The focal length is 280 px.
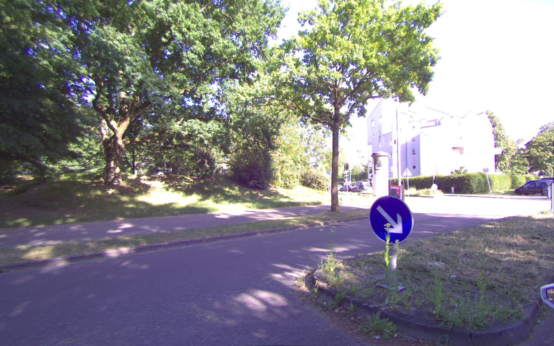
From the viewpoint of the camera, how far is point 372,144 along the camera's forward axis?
67503 mm

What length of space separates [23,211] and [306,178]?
23.9 m

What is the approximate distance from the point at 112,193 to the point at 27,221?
6474mm

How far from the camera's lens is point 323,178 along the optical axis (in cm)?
3093

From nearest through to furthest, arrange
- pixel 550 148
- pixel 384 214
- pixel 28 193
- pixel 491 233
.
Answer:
pixel 384 214 < pixel 491 233 < pixel 28 193 < pixel 550 148

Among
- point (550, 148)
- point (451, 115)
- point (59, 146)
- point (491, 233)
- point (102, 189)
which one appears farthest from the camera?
point (550, 148)

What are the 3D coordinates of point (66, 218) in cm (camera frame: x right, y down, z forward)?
(-874, 170, 1170)

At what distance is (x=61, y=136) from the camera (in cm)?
1014

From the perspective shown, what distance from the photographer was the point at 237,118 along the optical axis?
1699cm

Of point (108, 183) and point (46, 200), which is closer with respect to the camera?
point (46, 200)

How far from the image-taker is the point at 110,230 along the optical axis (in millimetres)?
9712

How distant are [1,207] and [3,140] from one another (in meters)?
5.53

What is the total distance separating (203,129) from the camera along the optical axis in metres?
15.1

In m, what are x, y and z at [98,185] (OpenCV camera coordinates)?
(-11.67, 0.66, 18.34)

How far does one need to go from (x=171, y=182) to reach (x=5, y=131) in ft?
39.8

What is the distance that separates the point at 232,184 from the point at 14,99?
15.5 m

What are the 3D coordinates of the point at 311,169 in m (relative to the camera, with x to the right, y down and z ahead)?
(3.57, -0.57, 31.79)

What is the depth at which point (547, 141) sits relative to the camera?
243ft

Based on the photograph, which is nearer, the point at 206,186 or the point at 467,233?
the point at 467,233

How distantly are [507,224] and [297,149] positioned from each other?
20756 millimetres

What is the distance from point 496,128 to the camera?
7767cm

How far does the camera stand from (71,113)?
10479 mm

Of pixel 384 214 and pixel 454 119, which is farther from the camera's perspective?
pixel 454 119
